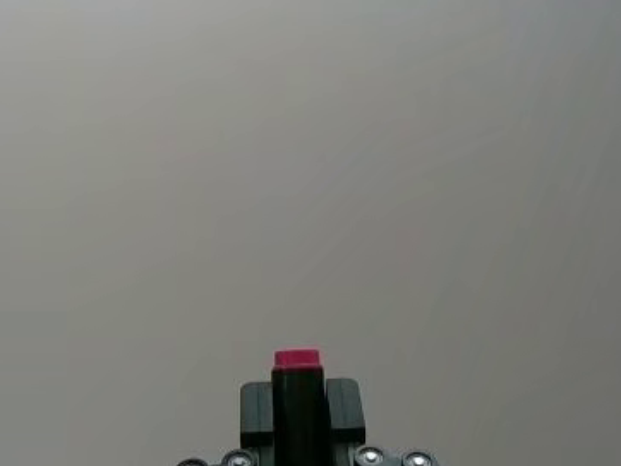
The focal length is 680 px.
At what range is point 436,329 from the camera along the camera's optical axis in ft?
1.308

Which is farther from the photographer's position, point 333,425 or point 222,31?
point 222,31

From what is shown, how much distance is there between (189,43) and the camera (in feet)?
1.529

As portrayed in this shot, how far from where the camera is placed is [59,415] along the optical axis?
0.466m

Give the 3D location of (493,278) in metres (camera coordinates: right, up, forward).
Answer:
(0.104, -0.026, 0.392)

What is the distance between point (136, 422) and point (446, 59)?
1.011 ft

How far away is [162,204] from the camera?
46.0 centimetres

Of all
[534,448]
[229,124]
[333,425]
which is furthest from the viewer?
[229,124]

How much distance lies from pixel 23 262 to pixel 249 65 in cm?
22.0

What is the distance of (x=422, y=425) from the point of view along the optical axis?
395 mm

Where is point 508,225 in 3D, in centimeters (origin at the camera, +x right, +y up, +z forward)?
(11.3, 0.5, 39.3)

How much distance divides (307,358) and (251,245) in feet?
0.917

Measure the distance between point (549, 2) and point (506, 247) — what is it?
0.484 feet

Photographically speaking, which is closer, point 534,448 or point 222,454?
point 534,448

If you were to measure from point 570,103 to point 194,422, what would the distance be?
0.301 meters

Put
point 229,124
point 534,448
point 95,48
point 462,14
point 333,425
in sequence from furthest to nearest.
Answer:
point 95,48, point 229,124, point 462,14, point 534,448, point 333,425

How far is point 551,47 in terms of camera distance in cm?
39.5

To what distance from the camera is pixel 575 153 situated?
0.385 metres

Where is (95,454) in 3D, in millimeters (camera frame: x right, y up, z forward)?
(-145, -150, 455)

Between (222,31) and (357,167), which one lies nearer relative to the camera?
(357,167)

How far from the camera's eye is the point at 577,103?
38.8cm

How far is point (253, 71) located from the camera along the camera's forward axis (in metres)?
0.450

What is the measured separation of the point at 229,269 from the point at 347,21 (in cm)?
17.9
